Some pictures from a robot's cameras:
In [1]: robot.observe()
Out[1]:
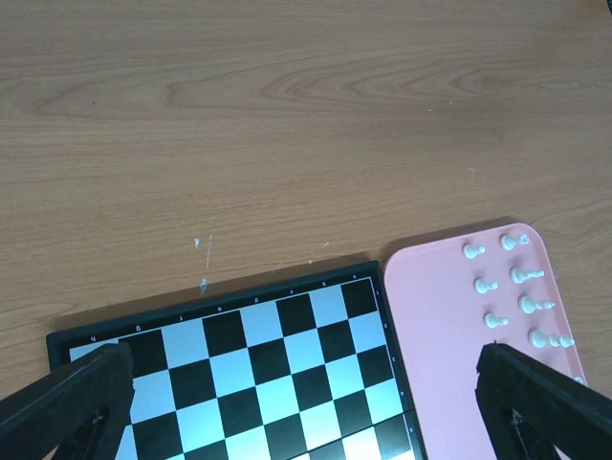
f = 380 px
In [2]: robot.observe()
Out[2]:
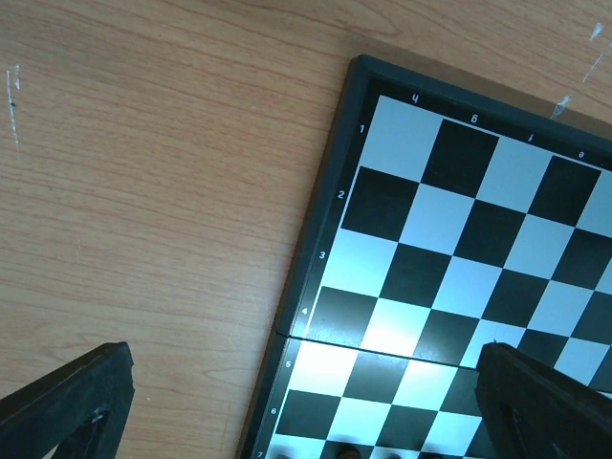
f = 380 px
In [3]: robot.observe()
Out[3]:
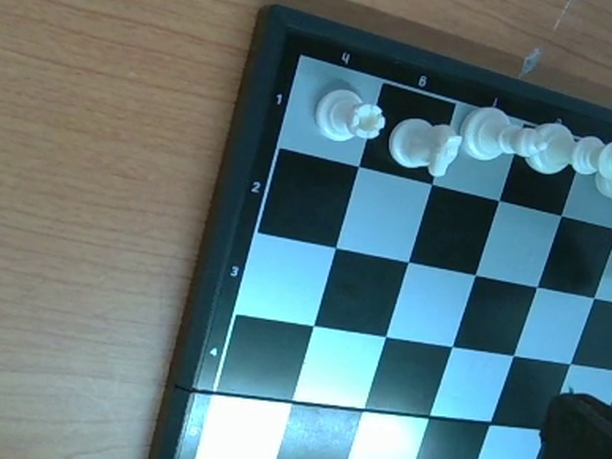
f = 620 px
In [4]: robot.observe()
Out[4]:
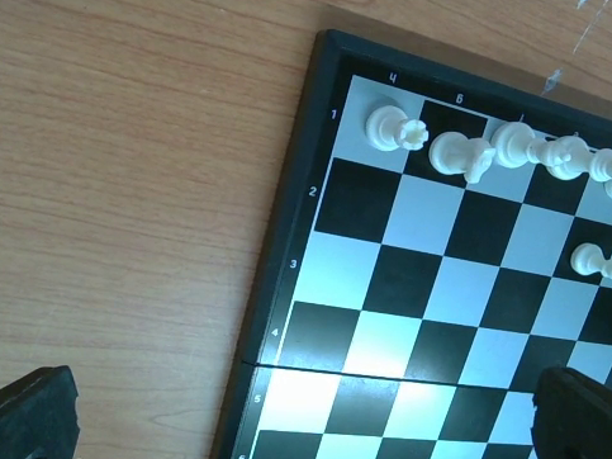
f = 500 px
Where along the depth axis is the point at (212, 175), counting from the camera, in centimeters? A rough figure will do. 20 cm
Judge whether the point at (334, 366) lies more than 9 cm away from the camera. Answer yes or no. yes
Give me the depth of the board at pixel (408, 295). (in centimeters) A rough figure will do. 23 cm
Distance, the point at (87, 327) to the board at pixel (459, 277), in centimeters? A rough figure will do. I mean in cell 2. 20 cm
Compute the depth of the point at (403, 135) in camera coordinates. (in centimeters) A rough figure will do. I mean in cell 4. 17 cm
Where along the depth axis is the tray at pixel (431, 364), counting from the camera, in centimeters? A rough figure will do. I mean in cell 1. 37 cm
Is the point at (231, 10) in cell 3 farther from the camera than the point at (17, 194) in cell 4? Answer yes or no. yes
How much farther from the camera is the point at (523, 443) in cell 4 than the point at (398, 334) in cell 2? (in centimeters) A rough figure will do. 7 cm
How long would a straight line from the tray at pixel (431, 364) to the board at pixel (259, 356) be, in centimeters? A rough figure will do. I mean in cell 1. 18 cm
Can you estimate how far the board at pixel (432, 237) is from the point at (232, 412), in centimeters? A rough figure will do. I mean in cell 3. 10 cm
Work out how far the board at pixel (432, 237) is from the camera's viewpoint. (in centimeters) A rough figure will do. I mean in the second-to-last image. 25 cm
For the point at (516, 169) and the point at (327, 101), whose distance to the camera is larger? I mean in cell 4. the point at (516, 169)
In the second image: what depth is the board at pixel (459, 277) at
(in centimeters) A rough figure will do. 20 cm
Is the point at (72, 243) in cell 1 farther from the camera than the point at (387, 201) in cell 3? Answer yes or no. yes
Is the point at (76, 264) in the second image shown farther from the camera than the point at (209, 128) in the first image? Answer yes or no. no
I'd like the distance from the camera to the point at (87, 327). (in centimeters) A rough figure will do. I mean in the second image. 20 cm
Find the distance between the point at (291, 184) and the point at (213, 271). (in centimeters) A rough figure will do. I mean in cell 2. 6 cm
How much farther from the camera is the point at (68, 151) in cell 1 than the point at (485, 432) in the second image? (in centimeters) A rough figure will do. 7 cm
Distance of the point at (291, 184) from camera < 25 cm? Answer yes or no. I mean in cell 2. yes
